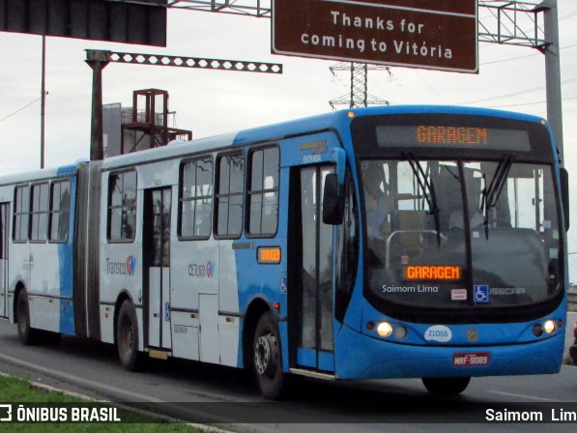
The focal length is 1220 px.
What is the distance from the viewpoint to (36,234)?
78.0 ft

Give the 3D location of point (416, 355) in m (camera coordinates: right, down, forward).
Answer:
(1.33, 1.45, 12.74)

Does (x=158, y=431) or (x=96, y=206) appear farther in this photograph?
(x=96, y=206)

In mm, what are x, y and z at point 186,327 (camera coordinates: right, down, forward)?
(-1427, 1542, 16994)

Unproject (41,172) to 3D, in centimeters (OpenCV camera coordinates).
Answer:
(-483, -86, 2382)

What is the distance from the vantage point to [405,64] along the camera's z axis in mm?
21197

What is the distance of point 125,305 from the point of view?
19.4 meters

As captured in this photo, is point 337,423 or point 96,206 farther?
point 96,206

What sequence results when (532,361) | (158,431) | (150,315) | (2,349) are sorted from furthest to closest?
(2,349)
(150,315)
(532,361)
(158,431)

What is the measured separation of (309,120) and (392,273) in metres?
2.25

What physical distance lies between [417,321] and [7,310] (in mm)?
14163

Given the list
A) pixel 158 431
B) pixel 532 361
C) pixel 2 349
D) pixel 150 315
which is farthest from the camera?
pixel 2 349

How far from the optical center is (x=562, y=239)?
1372 cm

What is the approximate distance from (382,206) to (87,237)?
9325mm

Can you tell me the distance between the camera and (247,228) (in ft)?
50.4

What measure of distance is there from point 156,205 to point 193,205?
1604mm

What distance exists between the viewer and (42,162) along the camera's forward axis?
2328 inches

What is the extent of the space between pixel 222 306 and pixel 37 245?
8682 millimetres

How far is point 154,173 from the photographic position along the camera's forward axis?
60.8 ft

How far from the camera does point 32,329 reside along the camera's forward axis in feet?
77.5

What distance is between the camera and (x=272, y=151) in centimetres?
1490

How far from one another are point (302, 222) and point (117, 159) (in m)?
6.90

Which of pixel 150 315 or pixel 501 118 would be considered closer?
pixel 501 118
